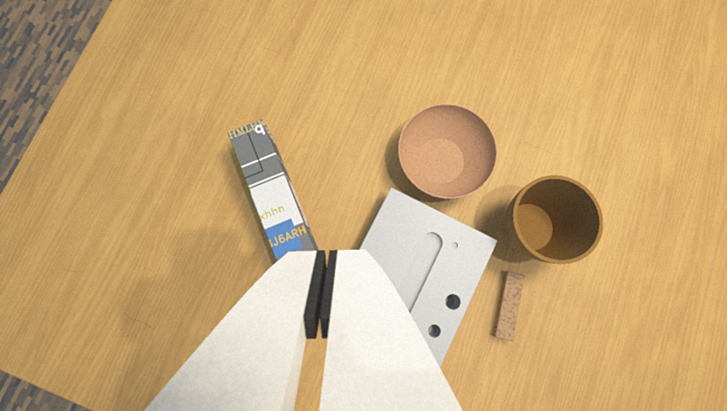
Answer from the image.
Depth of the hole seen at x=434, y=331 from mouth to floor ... 2.0 cm
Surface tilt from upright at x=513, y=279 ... 90 degrees
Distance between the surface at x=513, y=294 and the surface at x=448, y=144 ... 17.2 cm
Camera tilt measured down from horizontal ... 80 degrees
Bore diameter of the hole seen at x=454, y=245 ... 0.7 cm
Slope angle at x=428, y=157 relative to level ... 0 degrees
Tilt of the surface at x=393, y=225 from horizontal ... 0 degrees
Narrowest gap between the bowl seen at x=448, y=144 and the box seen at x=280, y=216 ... 11.0 cm
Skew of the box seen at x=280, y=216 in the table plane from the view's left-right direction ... 67 degrees
